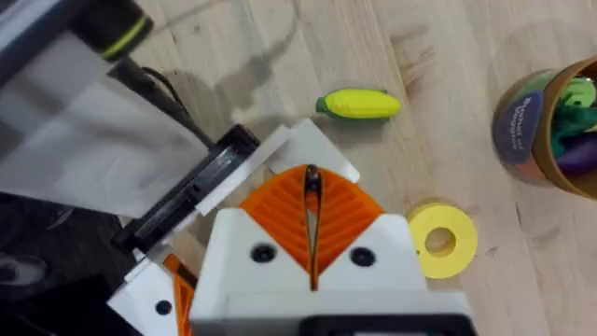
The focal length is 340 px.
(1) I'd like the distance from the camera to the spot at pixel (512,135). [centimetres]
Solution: approximately 35.4 cm
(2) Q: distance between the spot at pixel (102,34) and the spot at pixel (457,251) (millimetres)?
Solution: approximately 409 mm
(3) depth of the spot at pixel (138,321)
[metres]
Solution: approximately 0.218 m
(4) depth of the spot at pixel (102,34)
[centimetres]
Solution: approximately 9.3 cm
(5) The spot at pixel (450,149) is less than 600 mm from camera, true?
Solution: yes
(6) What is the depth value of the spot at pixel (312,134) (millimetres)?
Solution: approximately 210 mm
